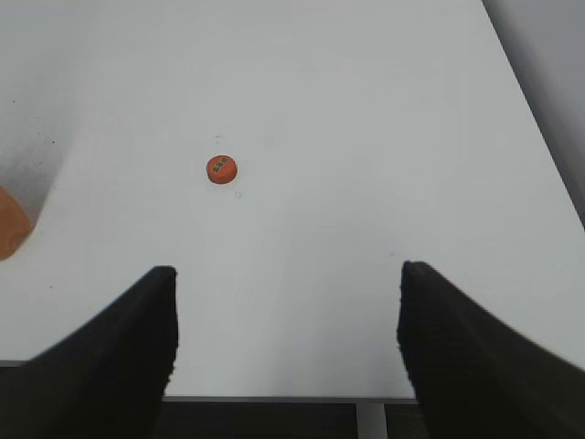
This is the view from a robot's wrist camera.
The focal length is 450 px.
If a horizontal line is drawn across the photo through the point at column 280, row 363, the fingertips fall above it.
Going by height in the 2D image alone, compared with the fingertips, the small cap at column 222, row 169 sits higher.
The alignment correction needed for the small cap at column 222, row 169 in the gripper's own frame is 5.9 cm left and 7.5 cm down.
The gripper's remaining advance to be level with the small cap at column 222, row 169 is 30.4 cm.
